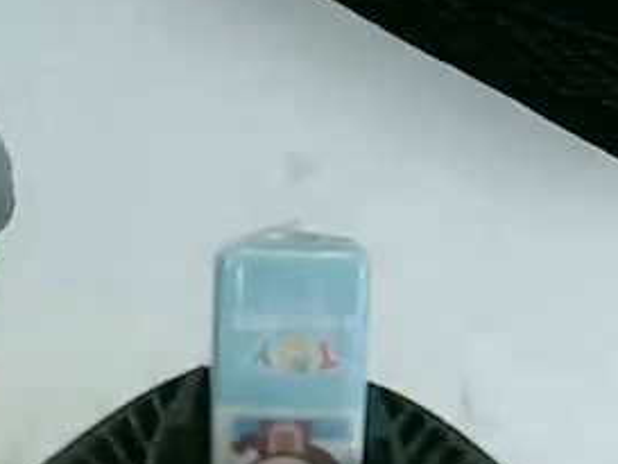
the point at x=189, y=417 depth estimate ... 13cm
the point at x=265, y=462 vs the point at x=528, y=125 nearer ... The point at x=265, y=462
depth to the point at x=80, y=220 ... 43cm
estimated depth of the point at x=413, y=297 ... 45cm
lens-to-point at x=166, y=78 distance ... 48cm
camera depth of the point at x=270, y=93 ... 49cm
